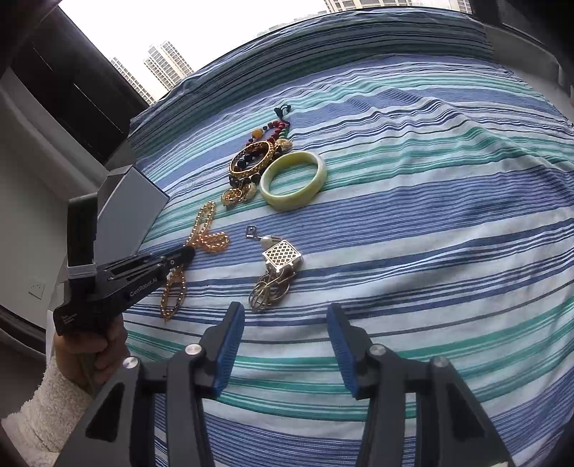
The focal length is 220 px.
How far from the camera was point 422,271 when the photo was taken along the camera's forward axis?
0.136 metres

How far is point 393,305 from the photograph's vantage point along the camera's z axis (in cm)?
13.6

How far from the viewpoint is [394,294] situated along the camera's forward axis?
138 millimetres

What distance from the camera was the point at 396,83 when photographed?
0.253 m

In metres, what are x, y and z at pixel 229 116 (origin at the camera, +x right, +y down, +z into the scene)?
(-0.129, -0.309, 0.439)

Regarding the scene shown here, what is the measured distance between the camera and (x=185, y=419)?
0.146ft

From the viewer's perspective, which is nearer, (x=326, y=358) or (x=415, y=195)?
(x=326, y=358)

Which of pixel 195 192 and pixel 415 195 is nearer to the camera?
pixel 415 195

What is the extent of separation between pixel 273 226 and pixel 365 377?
170 millimetres

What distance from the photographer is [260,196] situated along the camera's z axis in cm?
24.7

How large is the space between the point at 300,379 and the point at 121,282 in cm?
16.3

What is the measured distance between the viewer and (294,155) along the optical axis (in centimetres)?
24.2

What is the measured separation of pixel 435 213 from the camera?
149 millimetres

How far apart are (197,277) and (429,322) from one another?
8.87 inches

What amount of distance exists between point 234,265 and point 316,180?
11.6 centimetres

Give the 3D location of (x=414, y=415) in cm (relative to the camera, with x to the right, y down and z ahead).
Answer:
(8.4, 10.8, 9.3)

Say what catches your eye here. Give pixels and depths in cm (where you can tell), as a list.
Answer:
- necklace [203,229]
- bedspread [431,216]: 15.0 cm

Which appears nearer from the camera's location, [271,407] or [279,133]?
[271,407]
